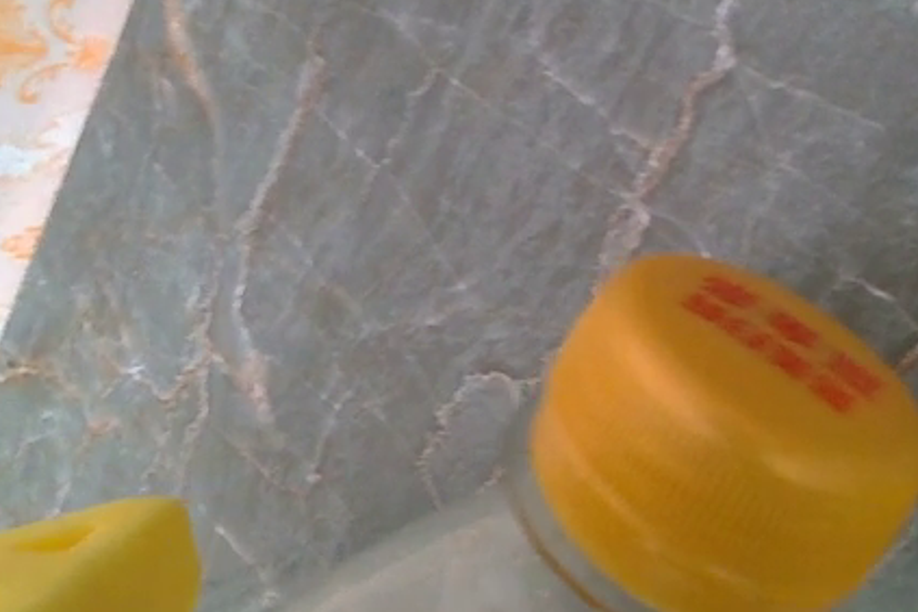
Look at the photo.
The distance from the fingertips to the yellow cap at (730, 454) is 3.0 centimetres.
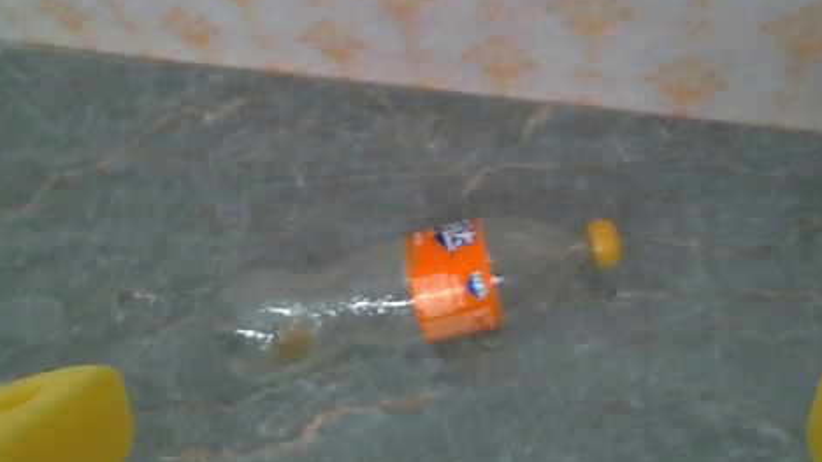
The distance from the fingertips to the bottle at (439, 283) is 31.9 centimetres.
